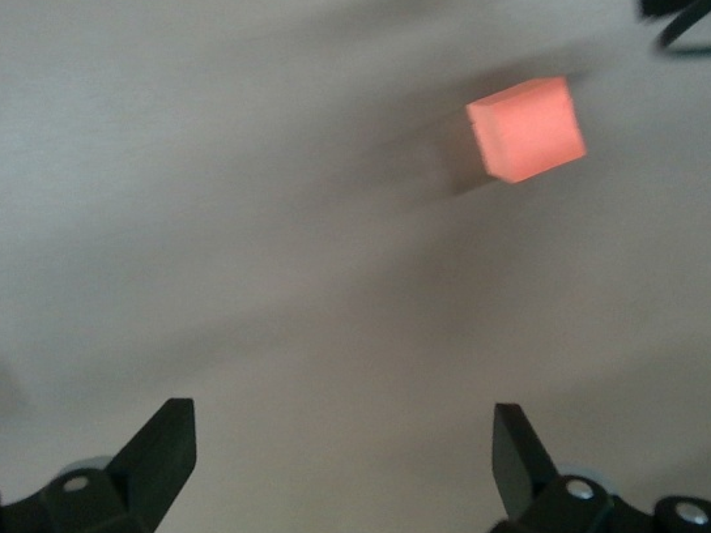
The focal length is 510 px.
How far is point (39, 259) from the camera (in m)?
0.424
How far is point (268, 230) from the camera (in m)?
0.435
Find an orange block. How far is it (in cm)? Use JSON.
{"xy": [527, 135], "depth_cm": 37.4}
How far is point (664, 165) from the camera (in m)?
0.450
